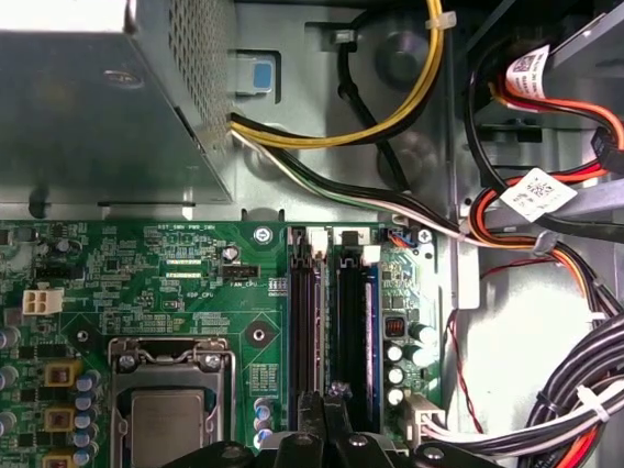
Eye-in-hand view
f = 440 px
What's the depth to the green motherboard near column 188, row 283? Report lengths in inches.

That's 7.4in.

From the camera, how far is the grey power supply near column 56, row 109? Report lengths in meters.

Depth: 0.076m.

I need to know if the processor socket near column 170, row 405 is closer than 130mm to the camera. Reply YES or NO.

NO

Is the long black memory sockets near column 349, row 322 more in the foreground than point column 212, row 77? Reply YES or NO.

NO

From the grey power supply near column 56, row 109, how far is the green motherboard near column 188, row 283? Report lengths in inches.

roughly 4.7in

